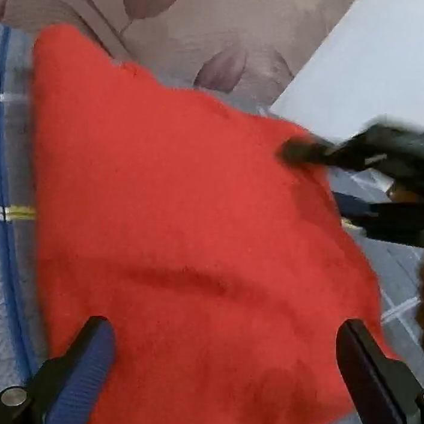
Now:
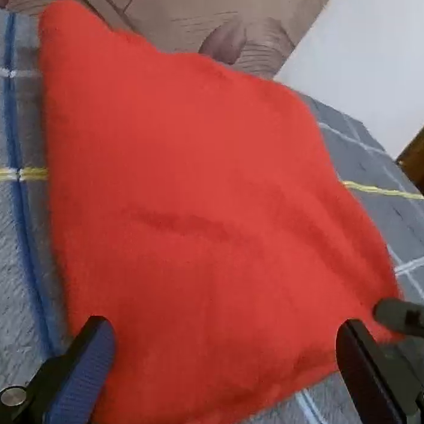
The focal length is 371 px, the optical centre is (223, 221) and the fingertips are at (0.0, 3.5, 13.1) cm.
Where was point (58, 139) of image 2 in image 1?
[48, 174]
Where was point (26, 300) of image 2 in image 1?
[11, 357]
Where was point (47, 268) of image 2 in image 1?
[33, 320]
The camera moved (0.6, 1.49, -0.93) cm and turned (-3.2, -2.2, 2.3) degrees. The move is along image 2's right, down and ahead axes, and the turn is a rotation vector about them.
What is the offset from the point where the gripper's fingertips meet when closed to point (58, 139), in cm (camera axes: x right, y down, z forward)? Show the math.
In image 1: (48, 174)
Lens distortion: too large to triangulate
Estimated depth ~ 15.8 cm
Right of the camera ~ -7.7 cm
Down from the camera ~ -3.8 cm
From the fingertips = (right, down, depth) - fingertips = (-7.7, -3.8, 15.8) - (0.0, 3.5, 13.1) = (-7.7, -7.3, 2.7) cm
Between the fingers? no
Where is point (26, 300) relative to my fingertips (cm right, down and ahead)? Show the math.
In image 1: (11, 357)
Lens distortion: too large to triangulate
Estimated depth ~ 12.6 cm
Right of the camera ~ -7.6 cm
Down from the camera ~ 3.0 cm
From the fingertips = (right, down, depth) - fingertips = (-7.6, 3.0, 12.6) - (0.0, 3.5, 13.1) = (-7.6, -0.5, -0.5) cm
Between the fingers? no
